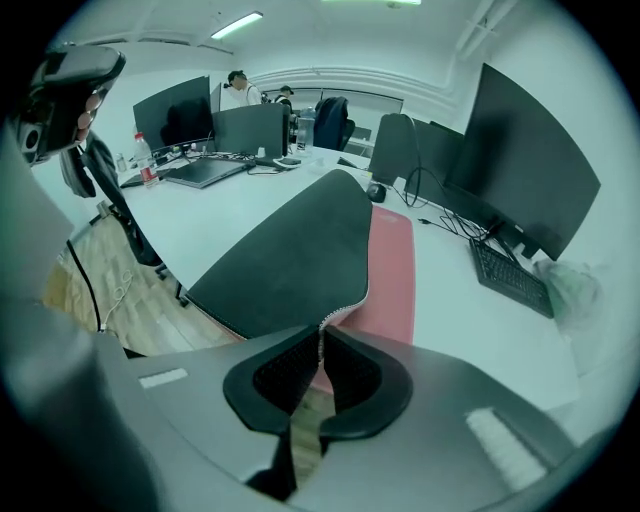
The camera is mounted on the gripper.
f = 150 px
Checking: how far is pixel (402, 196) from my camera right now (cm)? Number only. 45.7
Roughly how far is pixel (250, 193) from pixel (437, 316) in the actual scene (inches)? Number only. 18.6
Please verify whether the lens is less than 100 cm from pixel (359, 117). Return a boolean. false
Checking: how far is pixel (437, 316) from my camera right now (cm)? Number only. 17.7
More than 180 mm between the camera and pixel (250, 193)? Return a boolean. true
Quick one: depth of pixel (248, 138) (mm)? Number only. 573
